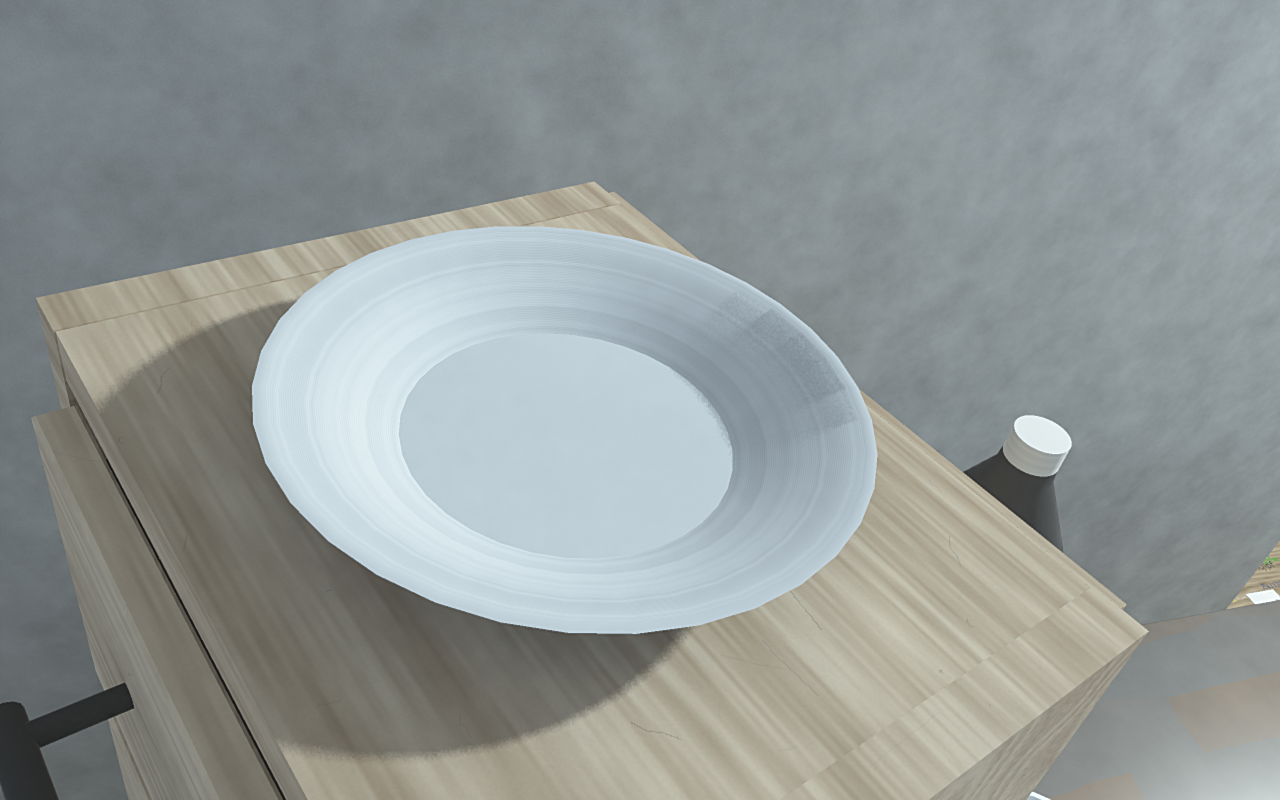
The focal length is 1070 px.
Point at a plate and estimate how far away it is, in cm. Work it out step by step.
Pixel: (564, 429)
Edge pixels: (253, 381), (874, 478)
Apparent span = √((874 − 253)² + (478 − 381)²) = 629 px
True span ≈ 15.9 cm
Depth = focal length × true span ÷ apparent span = 1070 × 15.9 ÷ 629 = 27.0 cm
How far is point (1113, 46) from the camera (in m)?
0.839
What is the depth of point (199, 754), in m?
0.231
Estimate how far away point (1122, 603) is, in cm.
28.5
